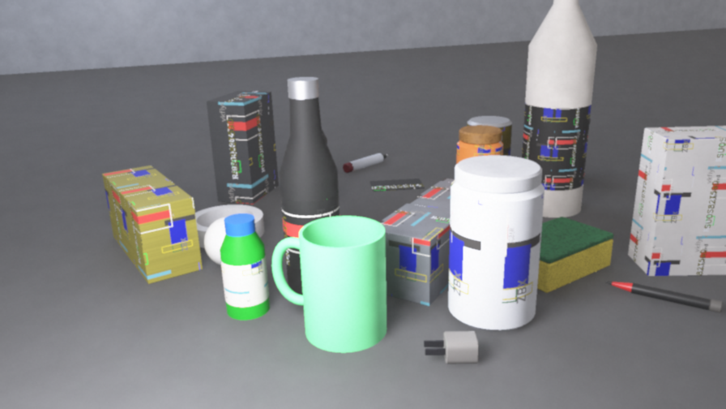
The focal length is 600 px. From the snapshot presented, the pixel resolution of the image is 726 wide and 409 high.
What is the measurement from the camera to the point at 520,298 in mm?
563

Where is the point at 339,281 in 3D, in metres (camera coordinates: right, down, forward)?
(-0.020, 0.068, 0.528)

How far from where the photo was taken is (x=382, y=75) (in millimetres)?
2275

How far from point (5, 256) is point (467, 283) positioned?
60.0 cm

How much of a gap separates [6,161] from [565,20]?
110.3cm

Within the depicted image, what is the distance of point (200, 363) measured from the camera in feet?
1.779

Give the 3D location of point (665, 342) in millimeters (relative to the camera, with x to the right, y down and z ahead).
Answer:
(277, 126, 553)

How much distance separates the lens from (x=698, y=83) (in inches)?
75.22

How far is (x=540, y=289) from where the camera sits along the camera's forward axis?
64.9 centimetres

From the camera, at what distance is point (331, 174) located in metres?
0.603

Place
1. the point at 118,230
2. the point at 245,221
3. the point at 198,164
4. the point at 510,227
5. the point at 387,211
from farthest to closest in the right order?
the point at 198,164 → the point at 387,211 → the point at 118,230 → the point at 245,221 → the point at 510,227

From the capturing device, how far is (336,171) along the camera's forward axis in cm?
61.3

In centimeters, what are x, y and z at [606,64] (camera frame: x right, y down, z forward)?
(96.9, -55.6, 240.0)

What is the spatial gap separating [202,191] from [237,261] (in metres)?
0.455

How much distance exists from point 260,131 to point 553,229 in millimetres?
475

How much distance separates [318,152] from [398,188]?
16.21 inches

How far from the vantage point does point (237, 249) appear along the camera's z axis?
1.929 ft

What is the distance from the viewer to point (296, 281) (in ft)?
2.082

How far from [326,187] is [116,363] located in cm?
25.3

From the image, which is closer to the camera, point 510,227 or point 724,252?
point 510,227

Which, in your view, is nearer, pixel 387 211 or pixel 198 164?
pixel 387 211

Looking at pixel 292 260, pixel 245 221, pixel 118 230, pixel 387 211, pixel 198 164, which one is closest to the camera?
pixel 245 221
